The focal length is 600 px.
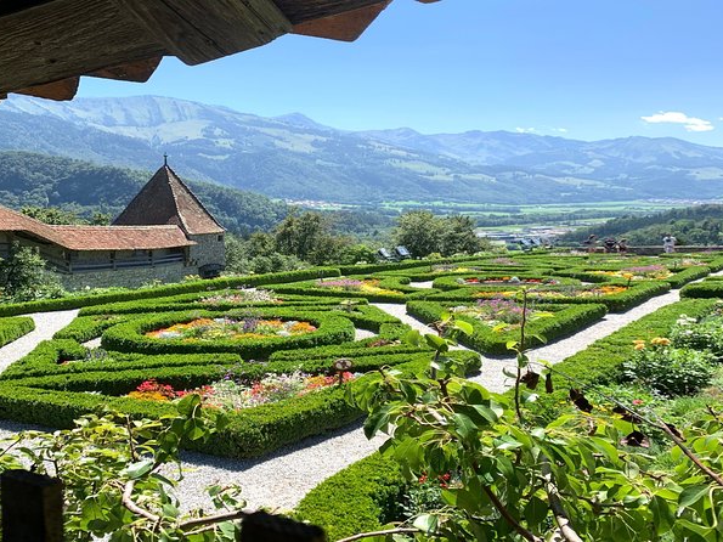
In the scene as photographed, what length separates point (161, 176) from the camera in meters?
30.2

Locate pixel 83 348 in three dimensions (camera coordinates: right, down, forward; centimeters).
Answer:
(-475, 132, 1025)

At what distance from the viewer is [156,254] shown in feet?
81.0

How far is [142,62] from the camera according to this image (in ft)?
4.43

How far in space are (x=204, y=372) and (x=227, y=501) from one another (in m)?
7.03

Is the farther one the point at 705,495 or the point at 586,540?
the point at 586,540

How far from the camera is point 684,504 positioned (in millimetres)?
1115

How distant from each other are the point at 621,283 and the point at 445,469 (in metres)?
17.0

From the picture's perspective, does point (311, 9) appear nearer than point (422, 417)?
Yes

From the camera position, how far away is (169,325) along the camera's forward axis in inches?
496

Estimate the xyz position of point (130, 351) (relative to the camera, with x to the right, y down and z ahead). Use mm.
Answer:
(-4018, 1407, 10460)

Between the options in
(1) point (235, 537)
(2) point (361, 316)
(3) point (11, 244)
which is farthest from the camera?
(3) point (11, 244)

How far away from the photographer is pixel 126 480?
162 centimetres

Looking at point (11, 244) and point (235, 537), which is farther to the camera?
point (11, 244)

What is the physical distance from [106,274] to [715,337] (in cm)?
1964

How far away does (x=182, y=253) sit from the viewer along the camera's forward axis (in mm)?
26500

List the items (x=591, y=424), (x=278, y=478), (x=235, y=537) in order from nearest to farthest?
(x=235, y=537), (x=591, y=424), (x=278, y=478)

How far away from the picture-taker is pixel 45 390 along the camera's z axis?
7.80 metres

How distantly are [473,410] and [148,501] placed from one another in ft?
3.49

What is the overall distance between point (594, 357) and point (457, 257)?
61.0ft

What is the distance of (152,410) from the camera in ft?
22.8

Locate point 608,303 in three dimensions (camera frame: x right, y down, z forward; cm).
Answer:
(576, 75, 1408)

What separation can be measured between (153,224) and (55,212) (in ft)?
45.5
